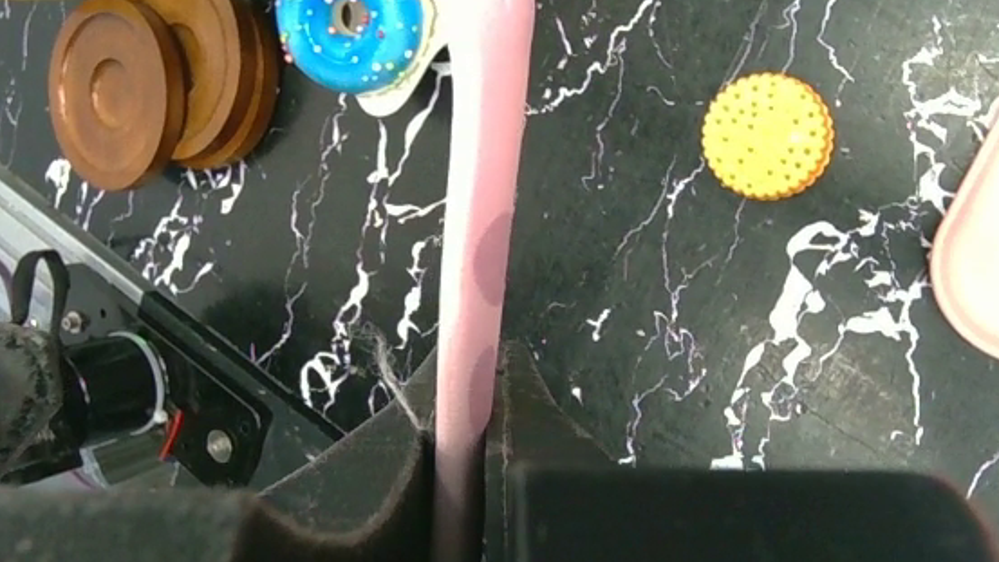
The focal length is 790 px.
In which direction, left or right, would the round yellow toy biscuit need to slide to be horizontally centred in this wrist-camera image?
Answer: Left.
Would the round yellow toy biscuit be too wide to fit between fingers spread 2.2 cm apart? Reply YES or NO.
Answer: YES.
